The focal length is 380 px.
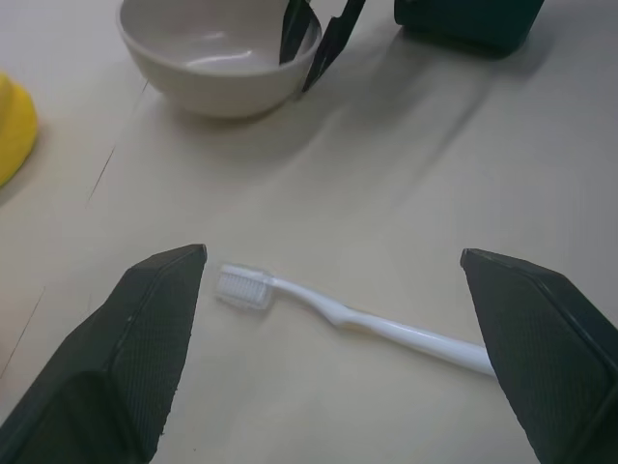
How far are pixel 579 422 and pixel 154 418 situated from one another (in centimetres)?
7.3

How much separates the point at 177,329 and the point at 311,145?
223 mm

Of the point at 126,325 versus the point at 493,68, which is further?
the point at 493,68

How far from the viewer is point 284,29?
27.2 cm

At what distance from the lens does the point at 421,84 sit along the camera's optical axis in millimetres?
304

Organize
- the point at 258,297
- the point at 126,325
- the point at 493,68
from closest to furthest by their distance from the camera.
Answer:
the point at 126,325 < the point at 258,297 < the point at 493,68

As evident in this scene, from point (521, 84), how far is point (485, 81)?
0.089 feet

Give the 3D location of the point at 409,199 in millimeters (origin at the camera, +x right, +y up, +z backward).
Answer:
(67, 23, -252)

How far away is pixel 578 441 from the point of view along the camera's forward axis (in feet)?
0.202

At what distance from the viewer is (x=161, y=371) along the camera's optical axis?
0.071 metres

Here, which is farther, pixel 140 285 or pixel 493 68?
pixel 493 68

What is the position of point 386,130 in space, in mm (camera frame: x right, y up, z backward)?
(58, 77, -284)

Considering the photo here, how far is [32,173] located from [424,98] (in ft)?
1.038

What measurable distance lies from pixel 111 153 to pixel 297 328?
210 mm

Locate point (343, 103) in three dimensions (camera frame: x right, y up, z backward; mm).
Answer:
(27, 103, -301)

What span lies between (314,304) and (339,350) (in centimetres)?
2.8

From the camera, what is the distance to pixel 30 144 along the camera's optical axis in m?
0.294

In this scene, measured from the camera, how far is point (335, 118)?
11.59 inches

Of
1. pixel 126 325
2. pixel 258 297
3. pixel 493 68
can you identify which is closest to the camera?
pixel 126 325

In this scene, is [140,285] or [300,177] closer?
[140,285]

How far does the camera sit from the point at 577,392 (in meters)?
0.062

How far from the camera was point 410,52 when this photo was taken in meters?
0.322

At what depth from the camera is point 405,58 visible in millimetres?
319
